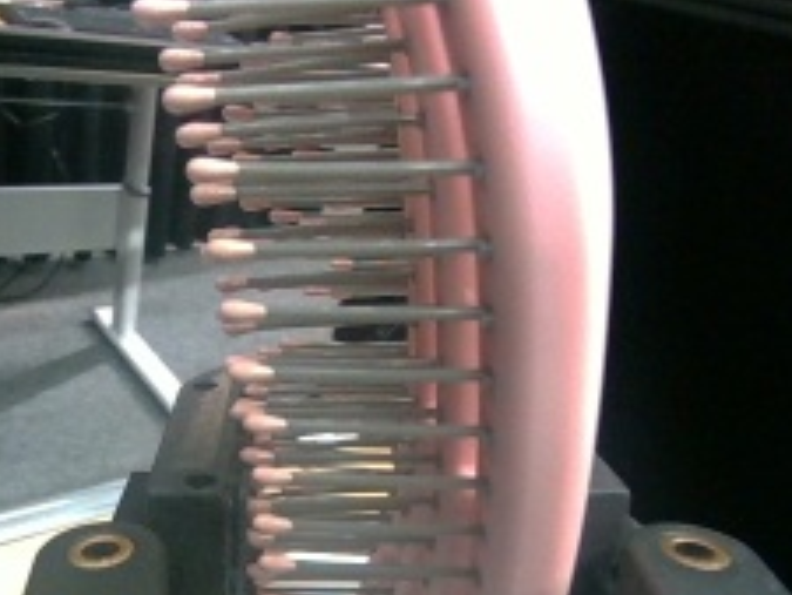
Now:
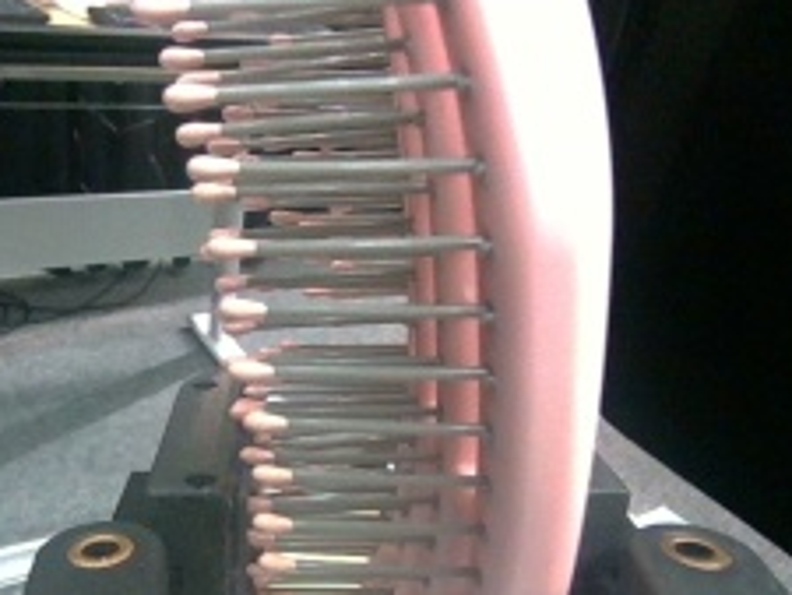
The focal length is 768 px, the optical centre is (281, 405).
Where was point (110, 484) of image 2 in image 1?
[18, 472]
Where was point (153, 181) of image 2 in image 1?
[54, 174]
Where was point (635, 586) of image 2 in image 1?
on the gripper
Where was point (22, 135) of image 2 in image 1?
out of view
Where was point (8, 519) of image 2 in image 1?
out of view
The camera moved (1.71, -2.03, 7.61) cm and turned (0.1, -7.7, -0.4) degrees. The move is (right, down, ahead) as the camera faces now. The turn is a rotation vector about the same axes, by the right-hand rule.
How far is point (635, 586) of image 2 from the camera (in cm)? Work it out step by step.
In image 1: it moves with the camera, so can't triangulate
Estimated depth ≈ 7.1 cm
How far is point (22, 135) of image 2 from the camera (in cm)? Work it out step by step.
In image 1: out of view, so can't triangulate
Estimated depth ≈ 166.7 cm
